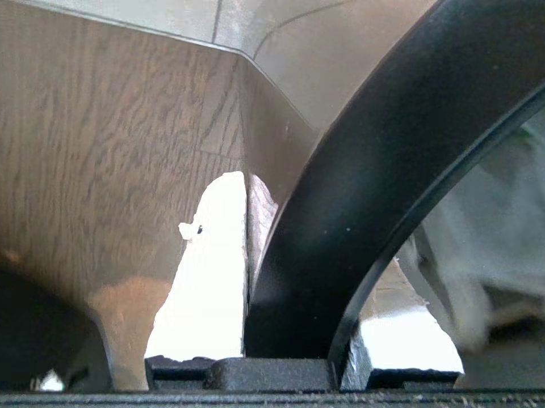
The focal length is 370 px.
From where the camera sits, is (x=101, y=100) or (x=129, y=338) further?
(x=129, y=338)

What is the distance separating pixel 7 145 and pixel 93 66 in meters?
0.17

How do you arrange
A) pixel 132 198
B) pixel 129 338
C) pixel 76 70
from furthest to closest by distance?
1. pixel 129 338
2. pixel 132 198
3. pixel 76 70

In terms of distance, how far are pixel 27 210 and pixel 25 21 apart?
0.26 metres

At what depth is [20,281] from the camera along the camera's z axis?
1.824 ft

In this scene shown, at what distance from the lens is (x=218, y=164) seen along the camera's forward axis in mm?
516

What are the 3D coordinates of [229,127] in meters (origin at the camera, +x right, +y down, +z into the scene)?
(-0.060, -0.103, 0.496)

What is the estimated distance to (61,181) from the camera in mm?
507

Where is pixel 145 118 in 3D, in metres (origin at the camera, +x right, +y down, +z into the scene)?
(-0.170, -0.114, 0.480)

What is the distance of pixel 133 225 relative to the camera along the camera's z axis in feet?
1.79

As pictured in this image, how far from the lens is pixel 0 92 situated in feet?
1.48

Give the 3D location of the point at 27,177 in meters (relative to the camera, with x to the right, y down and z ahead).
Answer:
(-0.350, -0.038, 0.501)

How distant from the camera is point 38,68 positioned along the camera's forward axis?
44.4cm

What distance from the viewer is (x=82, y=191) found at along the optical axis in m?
0.52

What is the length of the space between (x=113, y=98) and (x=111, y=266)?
0.27 m

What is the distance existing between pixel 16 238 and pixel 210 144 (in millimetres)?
340

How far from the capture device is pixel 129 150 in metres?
0.50

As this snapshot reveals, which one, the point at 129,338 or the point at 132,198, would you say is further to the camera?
the point at 129,338

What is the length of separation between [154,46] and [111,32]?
0.174 feet

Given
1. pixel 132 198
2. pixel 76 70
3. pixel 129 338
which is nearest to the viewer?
pixel 76 70

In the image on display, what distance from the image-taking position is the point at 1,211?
0.52 meters

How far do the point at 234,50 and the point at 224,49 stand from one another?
12 millimetres

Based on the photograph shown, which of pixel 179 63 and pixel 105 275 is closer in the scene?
pixel 179 63
